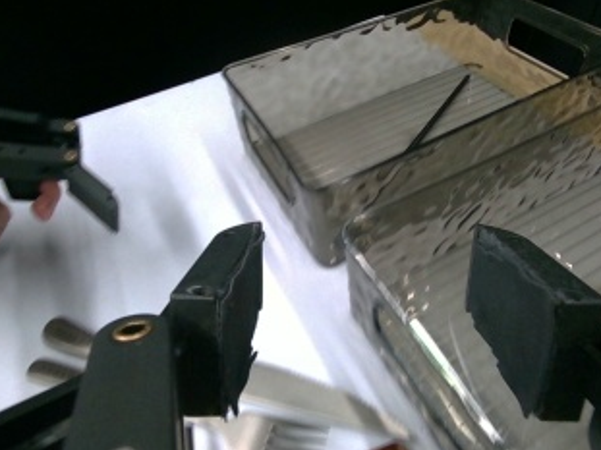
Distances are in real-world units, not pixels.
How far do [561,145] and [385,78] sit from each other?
184 mm

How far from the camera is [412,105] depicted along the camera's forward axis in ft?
1.26

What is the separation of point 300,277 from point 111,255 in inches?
5.69

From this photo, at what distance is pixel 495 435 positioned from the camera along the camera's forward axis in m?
0.14

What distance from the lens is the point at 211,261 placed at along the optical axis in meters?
0.08

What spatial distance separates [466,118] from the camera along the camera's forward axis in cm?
36.2

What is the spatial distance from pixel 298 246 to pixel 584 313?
24.0cm

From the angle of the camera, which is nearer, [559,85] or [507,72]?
[559,85]

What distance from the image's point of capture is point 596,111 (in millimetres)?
242

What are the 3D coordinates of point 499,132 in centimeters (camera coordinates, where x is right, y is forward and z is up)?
(12.8, 26.1, 5.9)

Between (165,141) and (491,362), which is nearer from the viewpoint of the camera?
(491,362)

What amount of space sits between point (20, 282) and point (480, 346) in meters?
0.32

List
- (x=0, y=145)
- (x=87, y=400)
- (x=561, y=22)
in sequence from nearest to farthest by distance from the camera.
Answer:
(x=87, y=400) < (x=0, y=145) < (x=561, y=22)

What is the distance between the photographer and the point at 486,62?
403 mm

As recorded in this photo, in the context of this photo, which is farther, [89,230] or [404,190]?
[89,230]

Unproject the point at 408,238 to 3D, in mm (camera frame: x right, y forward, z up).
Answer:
(63, 241, -8)

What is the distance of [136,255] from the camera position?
31.4cm

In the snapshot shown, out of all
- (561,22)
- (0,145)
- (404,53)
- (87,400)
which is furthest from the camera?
(404,53)

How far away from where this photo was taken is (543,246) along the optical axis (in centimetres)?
26.8

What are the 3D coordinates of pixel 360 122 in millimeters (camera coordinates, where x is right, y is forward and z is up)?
(54, 377, 93)

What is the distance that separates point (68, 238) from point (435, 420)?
0.29 meters

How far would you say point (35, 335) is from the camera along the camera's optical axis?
0.28m

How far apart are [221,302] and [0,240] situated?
354 millimetres
